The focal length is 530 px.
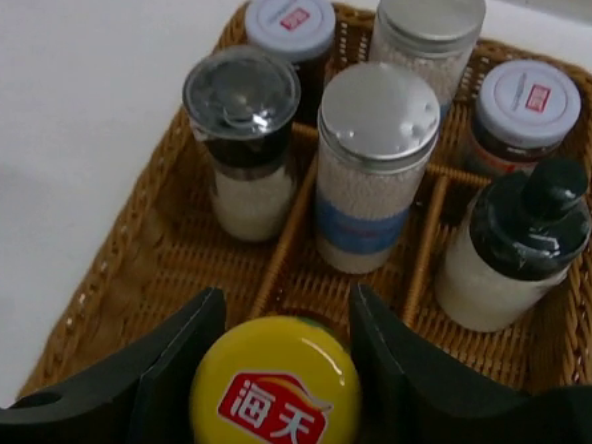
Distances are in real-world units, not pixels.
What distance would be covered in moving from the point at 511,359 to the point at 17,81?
1.515 ft

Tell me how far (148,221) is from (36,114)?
0.606 feet

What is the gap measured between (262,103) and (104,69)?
0.260m

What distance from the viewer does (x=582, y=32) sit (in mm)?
495

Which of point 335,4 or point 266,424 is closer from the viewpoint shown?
point 266,424

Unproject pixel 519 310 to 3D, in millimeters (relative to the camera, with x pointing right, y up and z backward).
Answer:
(136, -54, -313)

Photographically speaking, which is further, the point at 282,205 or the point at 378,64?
the point at 282,205

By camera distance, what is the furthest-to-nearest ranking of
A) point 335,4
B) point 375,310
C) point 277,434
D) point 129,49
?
point 129,49
point 335,4
point 375,310
point 277,434

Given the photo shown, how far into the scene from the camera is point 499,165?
342 mm

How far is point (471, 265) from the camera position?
0.957 feet

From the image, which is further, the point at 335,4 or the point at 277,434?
the point at 335,4

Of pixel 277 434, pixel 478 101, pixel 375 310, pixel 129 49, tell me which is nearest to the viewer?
pixel 277 434

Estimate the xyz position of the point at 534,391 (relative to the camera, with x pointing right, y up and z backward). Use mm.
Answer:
(147, -105, -318)

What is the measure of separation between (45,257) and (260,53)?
224 millimetres

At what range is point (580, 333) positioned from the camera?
297mm

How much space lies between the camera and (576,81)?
0.386 m

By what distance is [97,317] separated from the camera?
12.38 inches

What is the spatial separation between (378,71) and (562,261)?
132 mm

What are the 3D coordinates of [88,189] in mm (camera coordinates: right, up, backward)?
(-163, 26, -413)

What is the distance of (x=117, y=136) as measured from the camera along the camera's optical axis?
437mm

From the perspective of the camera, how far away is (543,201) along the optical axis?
0.802 feet

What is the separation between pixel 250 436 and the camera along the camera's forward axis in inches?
3.64
